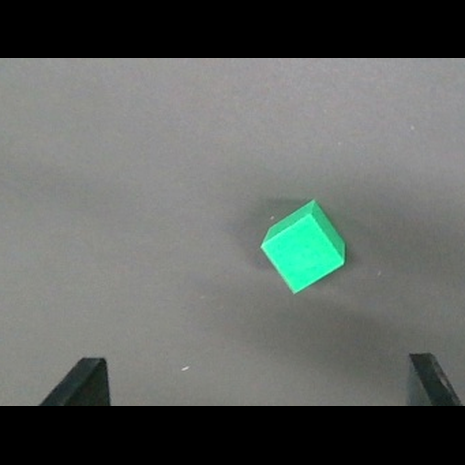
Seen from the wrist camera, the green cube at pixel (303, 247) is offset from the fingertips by 1.6 cm to the right.
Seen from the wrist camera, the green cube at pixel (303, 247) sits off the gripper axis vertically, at 1.9 cm up.
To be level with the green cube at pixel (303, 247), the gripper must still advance 14.0 cm.
